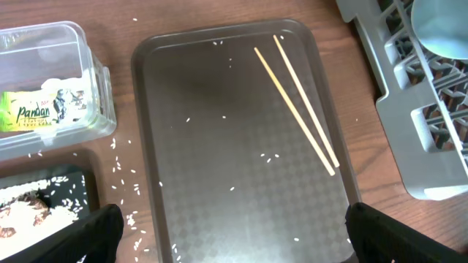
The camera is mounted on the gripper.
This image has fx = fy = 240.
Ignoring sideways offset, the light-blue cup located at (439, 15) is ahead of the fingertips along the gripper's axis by 10.1 in.
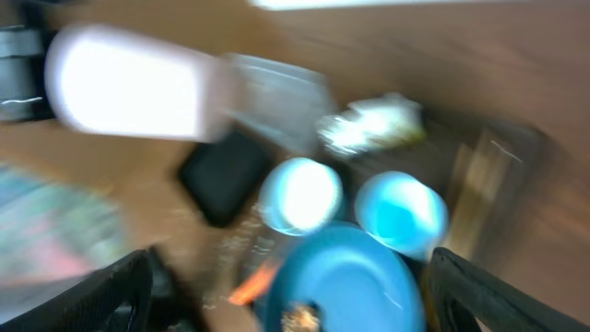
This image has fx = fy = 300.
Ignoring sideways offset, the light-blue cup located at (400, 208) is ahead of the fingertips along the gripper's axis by 8.1 in.
